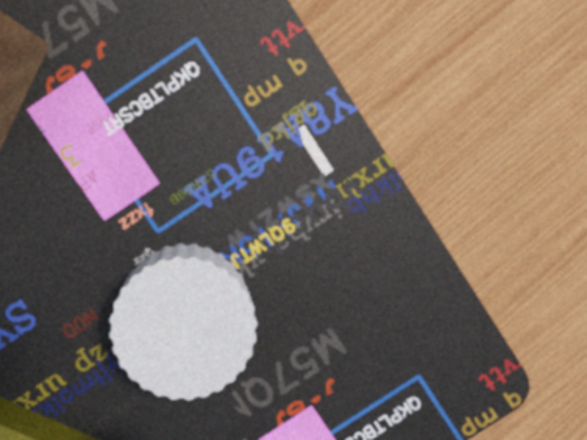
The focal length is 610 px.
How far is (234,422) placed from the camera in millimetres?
271

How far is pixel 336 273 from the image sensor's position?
270 mm

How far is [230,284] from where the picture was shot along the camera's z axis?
0.760ft

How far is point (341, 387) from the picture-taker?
27.7cm

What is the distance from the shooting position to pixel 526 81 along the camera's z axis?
0.273m

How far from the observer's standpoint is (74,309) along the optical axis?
25.4 cm

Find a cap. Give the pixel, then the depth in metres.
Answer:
(183, 322), 0.231 metres

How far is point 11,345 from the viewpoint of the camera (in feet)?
0.826

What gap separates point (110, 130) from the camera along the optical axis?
0.247 meters
